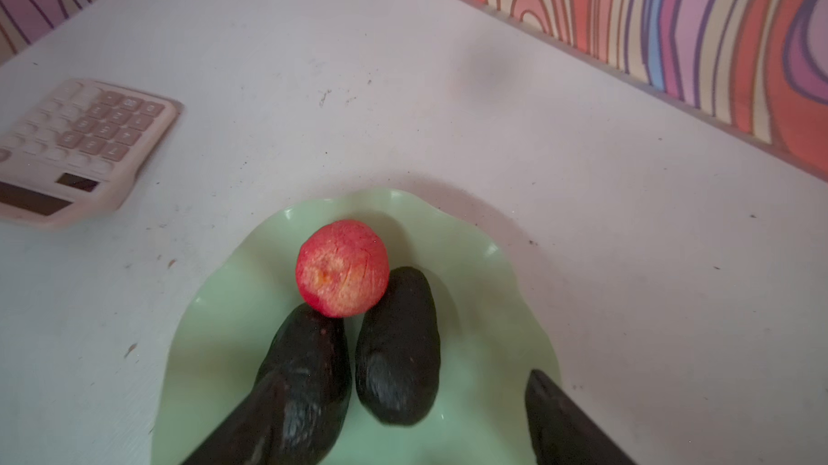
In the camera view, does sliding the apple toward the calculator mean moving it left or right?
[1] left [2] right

[1]

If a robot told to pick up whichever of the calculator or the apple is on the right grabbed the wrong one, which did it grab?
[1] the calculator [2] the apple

[1]

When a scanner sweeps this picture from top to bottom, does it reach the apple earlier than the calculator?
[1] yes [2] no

[2]

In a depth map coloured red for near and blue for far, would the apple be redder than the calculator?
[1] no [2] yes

[2]

